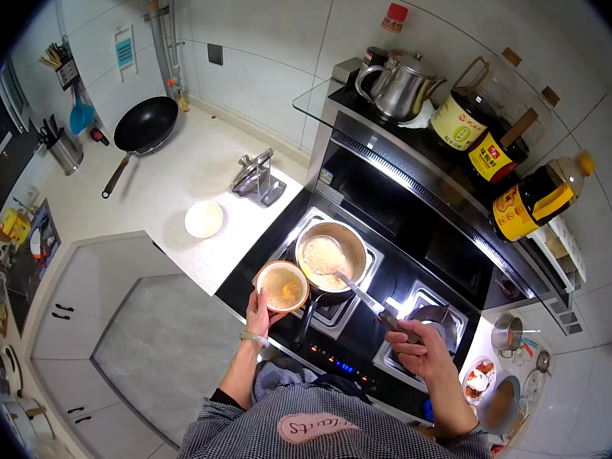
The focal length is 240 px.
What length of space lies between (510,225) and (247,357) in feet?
1.828

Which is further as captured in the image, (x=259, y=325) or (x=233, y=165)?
(x=233, y=165)

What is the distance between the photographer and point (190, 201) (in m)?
0.765

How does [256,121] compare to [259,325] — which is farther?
[256,121]

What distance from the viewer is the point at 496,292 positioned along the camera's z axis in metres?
0.774

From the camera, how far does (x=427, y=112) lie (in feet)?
1.389

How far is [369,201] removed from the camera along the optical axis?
862mm

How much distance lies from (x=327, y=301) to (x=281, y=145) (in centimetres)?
60.0

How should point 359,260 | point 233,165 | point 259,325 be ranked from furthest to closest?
point 233,165, point 359,260, point 259,325

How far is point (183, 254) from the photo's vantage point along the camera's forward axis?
686mm

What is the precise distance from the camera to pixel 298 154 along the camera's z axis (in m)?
0.861

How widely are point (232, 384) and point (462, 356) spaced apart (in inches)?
32.11

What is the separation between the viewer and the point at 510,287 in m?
0.707

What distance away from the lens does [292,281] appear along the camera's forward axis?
1.844 feet

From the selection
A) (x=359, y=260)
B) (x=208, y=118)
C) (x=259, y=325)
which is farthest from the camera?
(x=208, y=118)

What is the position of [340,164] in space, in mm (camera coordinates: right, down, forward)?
(136, -259, 907)

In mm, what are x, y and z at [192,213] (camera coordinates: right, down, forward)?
(-346, -53, 663)

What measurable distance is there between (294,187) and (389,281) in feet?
1.534

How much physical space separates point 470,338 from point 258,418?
851 mm

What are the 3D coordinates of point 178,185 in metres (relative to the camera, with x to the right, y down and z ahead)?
(-0.483, -0.171, 0.788)

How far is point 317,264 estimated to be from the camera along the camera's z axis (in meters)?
0.522

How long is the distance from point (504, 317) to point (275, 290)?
971 mm
